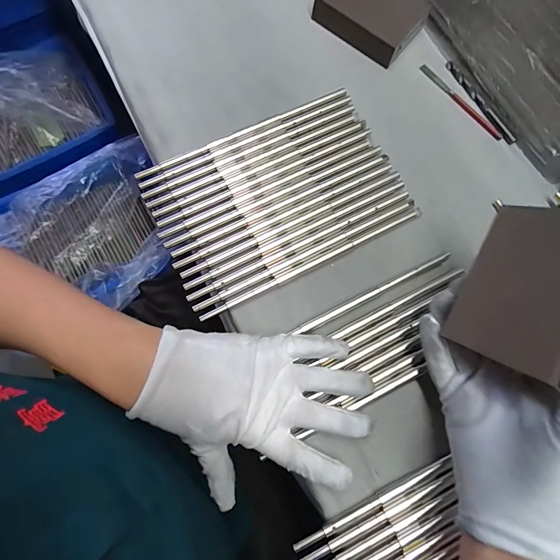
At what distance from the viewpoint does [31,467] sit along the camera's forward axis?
0.563 ft

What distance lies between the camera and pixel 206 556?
0.205 m

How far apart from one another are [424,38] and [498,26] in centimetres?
7.5

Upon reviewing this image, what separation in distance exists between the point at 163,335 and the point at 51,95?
876 millimetres

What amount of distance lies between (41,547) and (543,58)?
460 millimetres

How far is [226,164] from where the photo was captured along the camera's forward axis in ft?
1.023

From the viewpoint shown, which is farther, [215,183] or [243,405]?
[215,183]

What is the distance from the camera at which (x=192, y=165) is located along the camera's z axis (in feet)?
1.016

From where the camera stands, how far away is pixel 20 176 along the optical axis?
30.73 inches

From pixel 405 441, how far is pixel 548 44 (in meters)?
0.336

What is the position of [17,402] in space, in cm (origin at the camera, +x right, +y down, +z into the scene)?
(-14.6, 6.8, 19.3)

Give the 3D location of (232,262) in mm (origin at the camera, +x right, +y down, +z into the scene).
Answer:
(-40, -15, 291)

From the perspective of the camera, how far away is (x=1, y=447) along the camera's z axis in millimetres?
171

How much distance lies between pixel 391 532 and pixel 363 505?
0.025 meters

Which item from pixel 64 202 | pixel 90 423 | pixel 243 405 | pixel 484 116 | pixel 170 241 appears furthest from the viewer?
pixel 64 202

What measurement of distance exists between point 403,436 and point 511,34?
352 mm

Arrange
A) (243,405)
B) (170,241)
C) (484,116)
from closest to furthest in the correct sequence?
(243,405)
(170,241)
(484,116)

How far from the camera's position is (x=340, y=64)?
1.143 ft

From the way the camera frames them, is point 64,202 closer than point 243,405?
No

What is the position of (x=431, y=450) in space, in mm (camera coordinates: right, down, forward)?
(117, 132, 269)

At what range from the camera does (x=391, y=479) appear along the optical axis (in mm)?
262

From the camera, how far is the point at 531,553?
0.179 meters

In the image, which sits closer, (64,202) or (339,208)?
(339,208)
